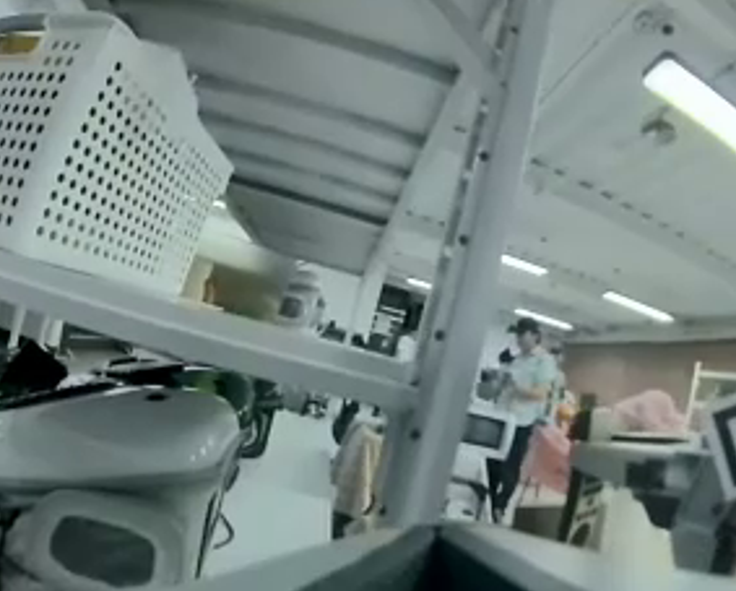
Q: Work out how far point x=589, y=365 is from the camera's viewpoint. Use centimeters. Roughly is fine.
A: around 521 cm
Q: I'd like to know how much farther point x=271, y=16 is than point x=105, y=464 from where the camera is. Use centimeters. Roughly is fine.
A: around 14 cm
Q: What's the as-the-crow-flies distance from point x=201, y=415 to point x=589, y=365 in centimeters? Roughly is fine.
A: around 594 cm
